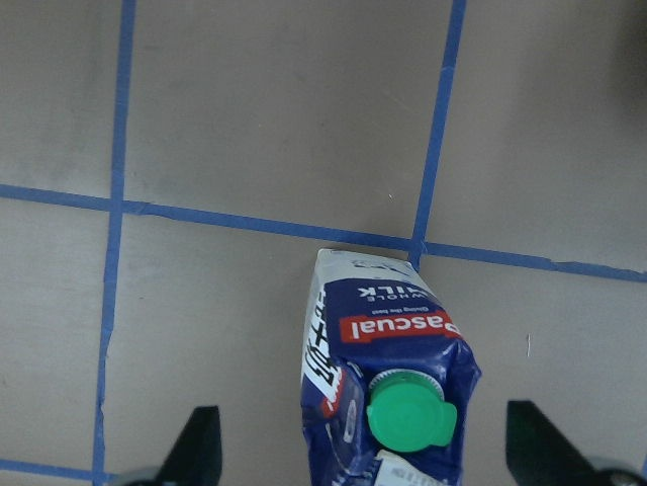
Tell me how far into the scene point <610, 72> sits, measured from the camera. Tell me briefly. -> Close to 35.1cm.
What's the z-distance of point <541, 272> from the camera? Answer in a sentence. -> It's roughly 37.8cm from the lens.
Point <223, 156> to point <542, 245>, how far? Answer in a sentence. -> They're about 25.9cm apart.
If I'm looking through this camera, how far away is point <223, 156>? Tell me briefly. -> 35.9cm from the camera.
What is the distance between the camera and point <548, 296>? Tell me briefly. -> Close to 38.1cm.
